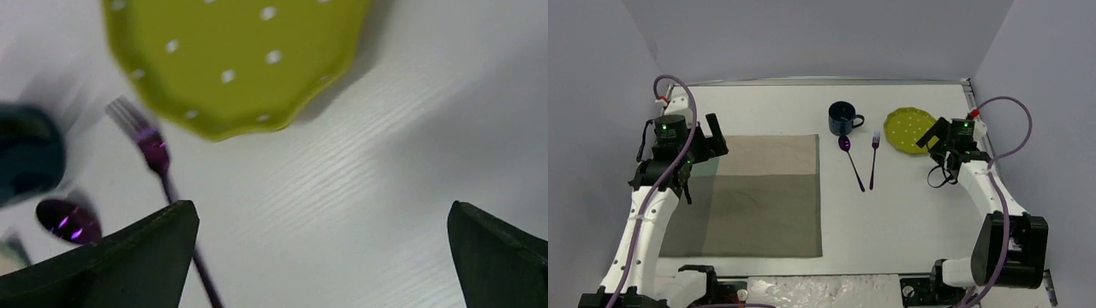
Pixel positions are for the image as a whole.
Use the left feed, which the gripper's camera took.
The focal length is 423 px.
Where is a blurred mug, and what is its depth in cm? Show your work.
Location: (19, 154)
Edges: (24, 104), (24, 200)
Apparent size = 200 - 104 = 96 px
Physical size ≈ 7.6 cm
Distance = focal length * physical size / apparent size = 423 * 7.6 / 96 = 33.5 cm
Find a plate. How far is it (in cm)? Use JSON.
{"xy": [239, 4], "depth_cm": 25.7}
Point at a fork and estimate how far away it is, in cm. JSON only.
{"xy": [163, 175], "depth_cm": 30.7}
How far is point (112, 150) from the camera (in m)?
0.323
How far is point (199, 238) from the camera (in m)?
0.301
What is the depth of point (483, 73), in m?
0.217
